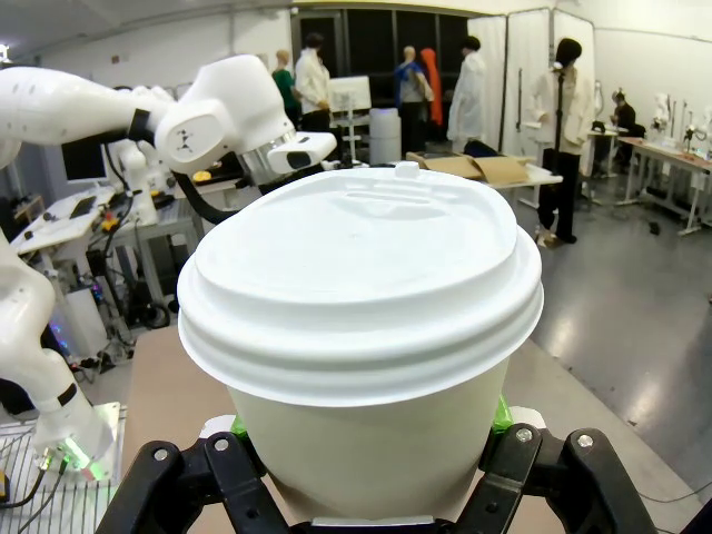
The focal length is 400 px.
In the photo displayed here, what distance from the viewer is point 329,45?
5776mm

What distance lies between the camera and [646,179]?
14.054ft

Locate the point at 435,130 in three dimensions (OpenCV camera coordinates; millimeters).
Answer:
(1183, -2146, 5653)

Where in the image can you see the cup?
[357,255]

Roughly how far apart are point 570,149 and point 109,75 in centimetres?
602.2

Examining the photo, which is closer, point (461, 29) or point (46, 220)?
point (46, 220)

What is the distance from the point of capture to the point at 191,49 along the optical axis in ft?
16.643

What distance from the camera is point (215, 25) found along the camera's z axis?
5.026 metres

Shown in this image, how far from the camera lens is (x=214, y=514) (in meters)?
0.477

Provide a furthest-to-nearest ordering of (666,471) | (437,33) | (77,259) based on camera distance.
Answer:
(437,33)
(77,259)
(666,471)

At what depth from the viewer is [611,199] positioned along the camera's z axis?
426.1 cm

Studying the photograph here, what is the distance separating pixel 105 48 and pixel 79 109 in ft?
20.253

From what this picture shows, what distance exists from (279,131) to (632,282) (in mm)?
3091

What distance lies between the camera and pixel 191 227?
201.4 centimetres

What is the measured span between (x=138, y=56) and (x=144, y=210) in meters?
4.561

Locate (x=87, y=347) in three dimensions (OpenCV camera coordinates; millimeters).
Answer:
(-1587, 422, 2015)

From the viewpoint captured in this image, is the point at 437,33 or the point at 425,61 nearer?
the point at 425,61

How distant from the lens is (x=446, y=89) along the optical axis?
654.1 centimetres
